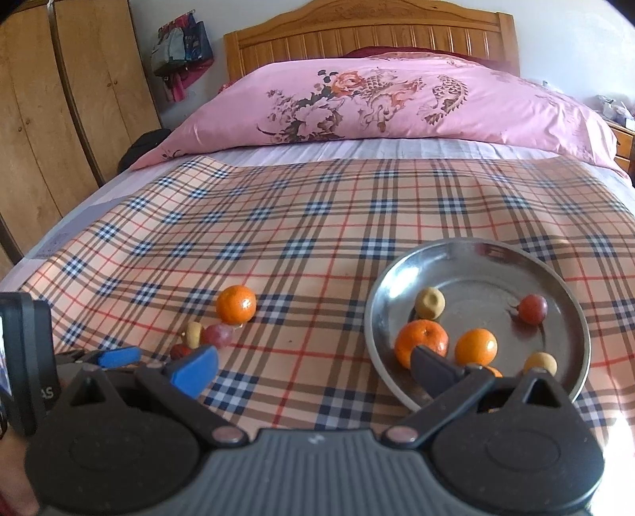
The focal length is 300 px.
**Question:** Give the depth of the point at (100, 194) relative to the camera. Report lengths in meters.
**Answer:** 0.892 meters

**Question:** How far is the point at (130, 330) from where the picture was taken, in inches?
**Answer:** 12.5 inches

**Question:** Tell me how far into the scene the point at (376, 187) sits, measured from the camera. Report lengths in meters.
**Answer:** 0.449 meters

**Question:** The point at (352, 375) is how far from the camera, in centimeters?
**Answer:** 22.9 centimeters

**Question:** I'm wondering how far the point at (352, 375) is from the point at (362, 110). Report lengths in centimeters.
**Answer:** 68.7 centimeters

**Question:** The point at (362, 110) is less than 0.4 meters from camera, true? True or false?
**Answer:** false

